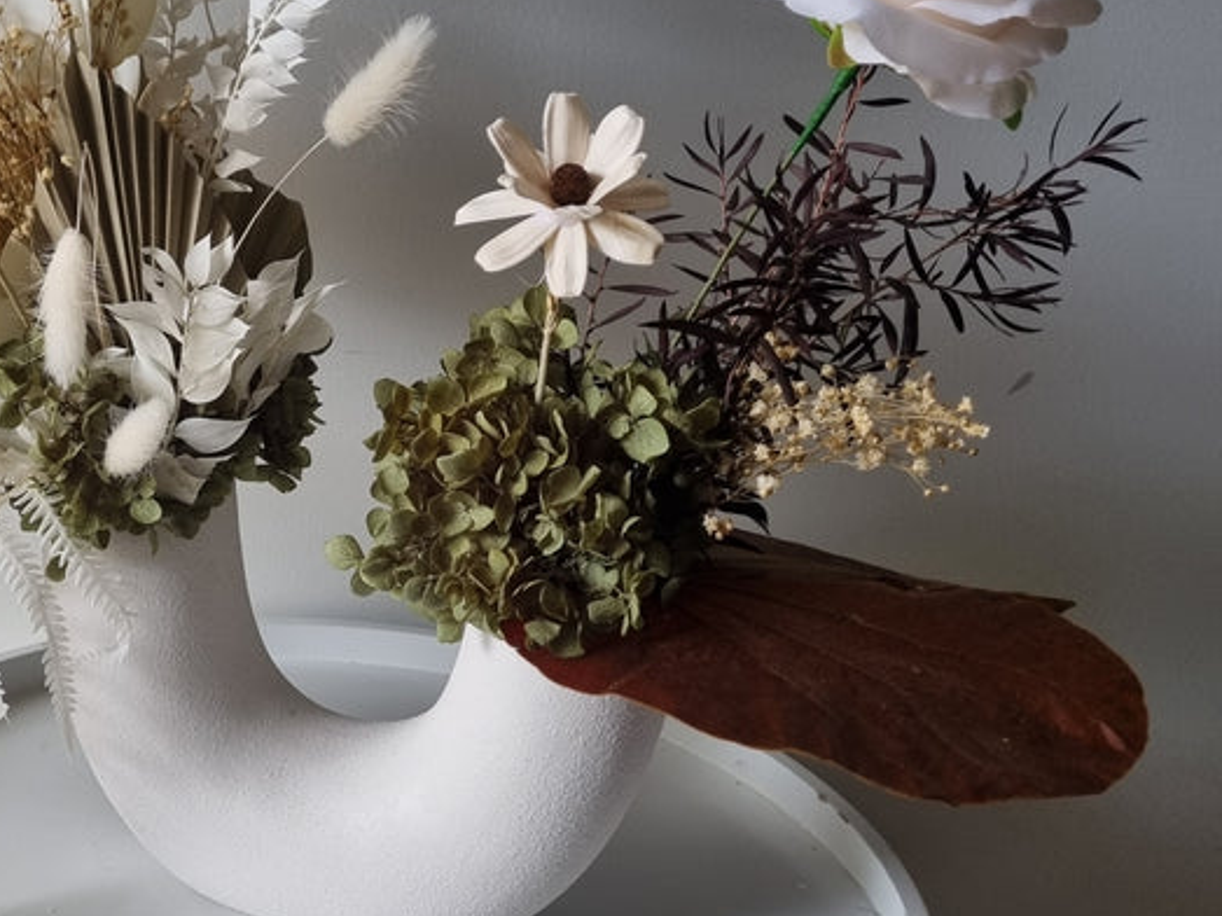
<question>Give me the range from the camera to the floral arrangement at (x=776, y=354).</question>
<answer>105.0 centimetres</answer>
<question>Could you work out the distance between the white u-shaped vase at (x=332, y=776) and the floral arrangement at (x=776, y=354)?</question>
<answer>21.9 centimetres</answer>
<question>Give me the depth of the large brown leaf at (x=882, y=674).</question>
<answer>104.8 centimetres</answer>
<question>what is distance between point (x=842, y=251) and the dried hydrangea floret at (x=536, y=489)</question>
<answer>12.8 centimetres</answer>
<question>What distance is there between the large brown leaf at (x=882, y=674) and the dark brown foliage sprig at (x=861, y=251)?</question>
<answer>13.5 centimetres</answer>
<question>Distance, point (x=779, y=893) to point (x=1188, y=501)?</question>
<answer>26.9 centimetres</answer>
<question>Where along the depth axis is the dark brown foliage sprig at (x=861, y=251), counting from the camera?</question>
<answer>105.4 centimetres</answer>
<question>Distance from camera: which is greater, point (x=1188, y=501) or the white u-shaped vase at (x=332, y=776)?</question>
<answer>point (x=1188, y=501)</answer>
